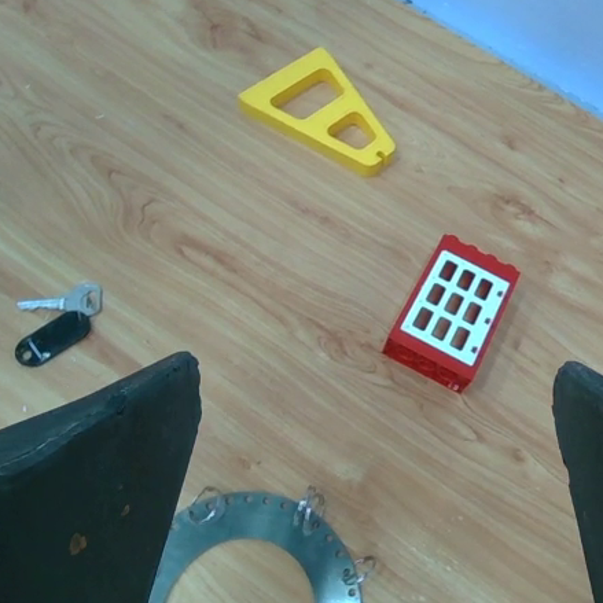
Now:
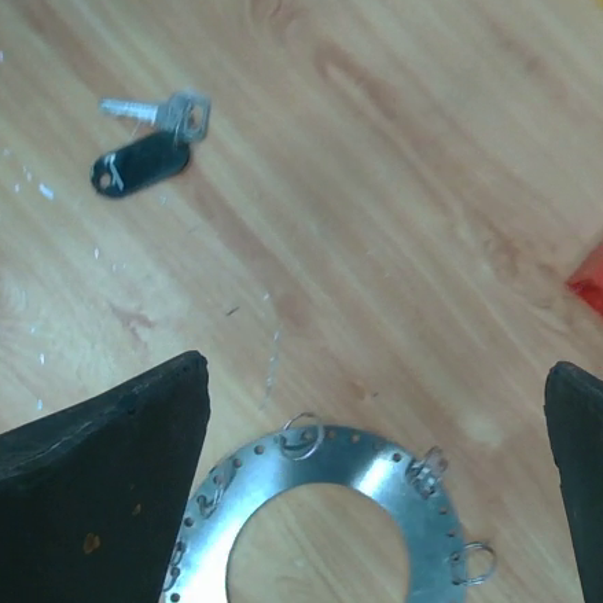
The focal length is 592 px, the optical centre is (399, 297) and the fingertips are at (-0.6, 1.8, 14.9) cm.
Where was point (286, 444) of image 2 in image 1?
[194, 517]
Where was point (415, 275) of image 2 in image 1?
[271, 371]
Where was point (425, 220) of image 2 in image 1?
[271, 332]
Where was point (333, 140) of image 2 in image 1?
[195, 294]
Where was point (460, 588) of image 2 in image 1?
[356, 598]
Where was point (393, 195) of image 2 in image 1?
[244, 321]
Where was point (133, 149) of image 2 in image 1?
[47, 328]
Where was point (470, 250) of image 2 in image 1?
[308, 345]
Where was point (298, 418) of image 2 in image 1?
[201, 494]
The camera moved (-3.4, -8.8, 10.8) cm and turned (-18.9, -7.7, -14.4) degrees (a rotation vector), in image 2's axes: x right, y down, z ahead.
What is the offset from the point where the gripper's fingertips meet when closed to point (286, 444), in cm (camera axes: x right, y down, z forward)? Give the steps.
Match in image 1: (194, 517)
Lens distortion: small
Corrected for the turn = (194, 517) rotated by (18.9, 7.7, 14.4) degrees = (267, 267)
Disparity in y = 267 - 444 = -177 px
Pixels from centre = 267 - 297 = -30 px
Depth = (focal length · move down - pixels from centre · move ahead) / disparity = (592 · (-8.8) - (-30) · 10.8) / (-177) = (-5209.6 - (-324)) / (-177) = -4885.6 / (-177) = 27.6 cm
Right of the camera = (x - centre x) · depth / focal length = (286 - 399) · 27.6 / 592 = -5.3 cm
Down from the camera = (y - centre y) · depth / focal length = (444 - 297) · 27.6 / 592 = 6.9 cm
Offset = (right, down, depth) - fingertips = (-5.3, 6.9, 27.6) - (-0.6, 1.8, 14.9) = (-4.7, 5.1, 12.7) cm
Between the fingers? no
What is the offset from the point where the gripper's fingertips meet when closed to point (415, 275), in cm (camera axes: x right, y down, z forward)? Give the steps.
Match in image 1: (271, 371)
Lens distortion: small
Corrected for the turn = (271, 371) rotated by (18.9, 7.7, 14.4) degrees = (361, 151)
Disparity in y = 151 - 275 = -124 px
Pixels from centre = 151 - 297 = -146 px
Depth = (focal length · move down - pixels from centre · move ahead) / disparity = (592 · (-8.8) - (-146) · 10.8) / (-124) = (-5209.6 - (-1576.8)) / (-124) = -3632.8 / (-124) = 29.3 cm
Right of the camera = (x - centre x) · depth / focal length = (415 - 399) · 29.3 / 592 = 0.8 cm
Down from the camera = (y - centre y) · depth / focal length = (275 - 297) · 29.3 / 592 = -1.1 cm
Offset = (right, down, depth) - fingertips = (0.8, -1.1, 29.3) - (-0.6, 1.8, 14.9) = (1.4, -2.9, 14.4) cm
Between the fingers? no
